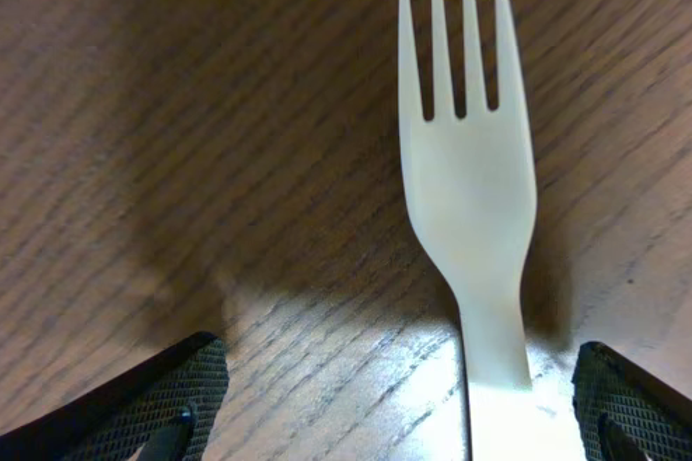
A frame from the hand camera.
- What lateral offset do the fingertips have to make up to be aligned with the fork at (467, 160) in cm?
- right 1.4 centimetres
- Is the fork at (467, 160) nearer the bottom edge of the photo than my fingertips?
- no
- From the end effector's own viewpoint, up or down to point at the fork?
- up
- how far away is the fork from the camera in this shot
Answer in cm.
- 9.0 centimetres
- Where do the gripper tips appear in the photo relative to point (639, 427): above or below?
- above
